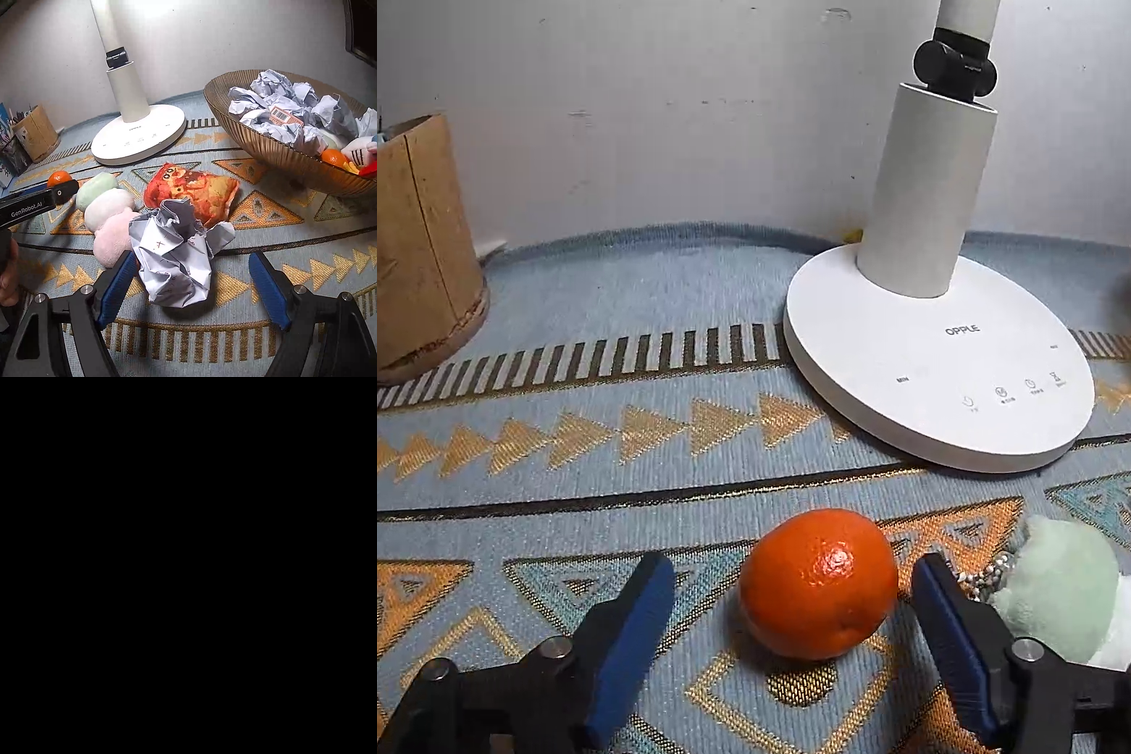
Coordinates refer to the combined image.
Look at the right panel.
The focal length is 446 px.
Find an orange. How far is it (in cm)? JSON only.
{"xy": [818, 582], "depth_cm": 9.3}
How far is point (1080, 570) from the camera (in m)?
0.10
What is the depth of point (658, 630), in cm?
9.8
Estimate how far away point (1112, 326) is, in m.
0.25
